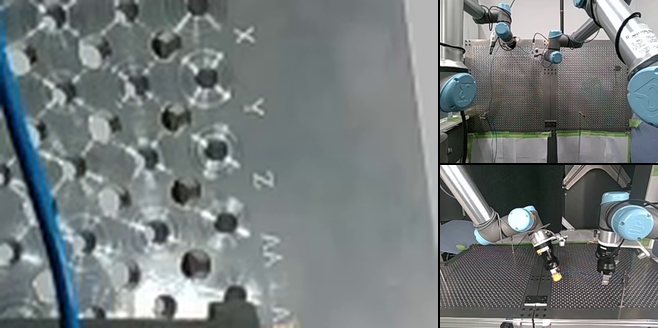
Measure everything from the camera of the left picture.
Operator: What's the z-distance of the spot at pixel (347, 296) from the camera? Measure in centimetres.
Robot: about 28.1 cm
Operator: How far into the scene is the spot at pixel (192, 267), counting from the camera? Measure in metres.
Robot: about 0.267 m
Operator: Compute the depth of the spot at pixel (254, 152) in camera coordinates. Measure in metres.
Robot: about 0.276 m
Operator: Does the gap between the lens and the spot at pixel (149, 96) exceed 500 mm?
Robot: no
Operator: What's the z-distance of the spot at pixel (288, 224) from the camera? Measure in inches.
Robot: about 10.9 in
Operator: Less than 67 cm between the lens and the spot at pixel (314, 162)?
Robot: yes
